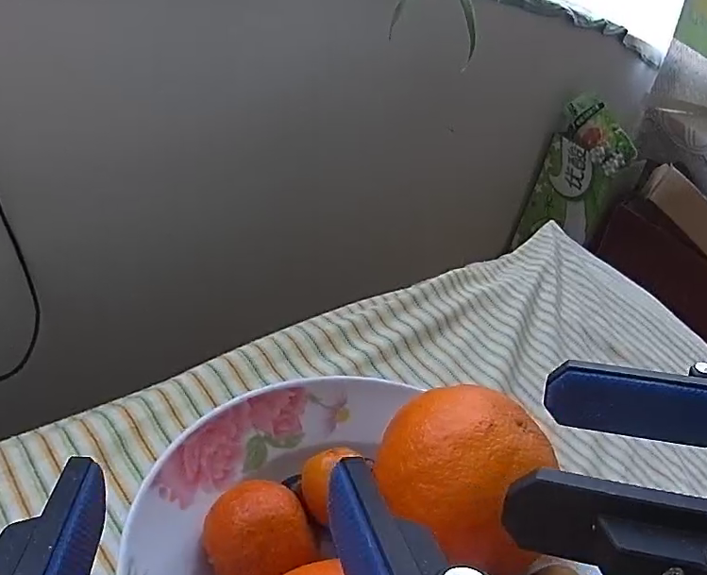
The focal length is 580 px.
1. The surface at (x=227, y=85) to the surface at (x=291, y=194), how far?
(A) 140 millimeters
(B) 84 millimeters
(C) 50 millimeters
A
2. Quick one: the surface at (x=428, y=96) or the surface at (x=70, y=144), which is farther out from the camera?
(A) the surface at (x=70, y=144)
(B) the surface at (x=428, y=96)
B
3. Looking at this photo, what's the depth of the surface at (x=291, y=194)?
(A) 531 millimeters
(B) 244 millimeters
A
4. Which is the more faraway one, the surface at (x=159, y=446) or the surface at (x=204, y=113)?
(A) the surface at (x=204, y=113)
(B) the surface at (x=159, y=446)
A
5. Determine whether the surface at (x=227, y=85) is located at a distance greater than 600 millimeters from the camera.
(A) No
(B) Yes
A
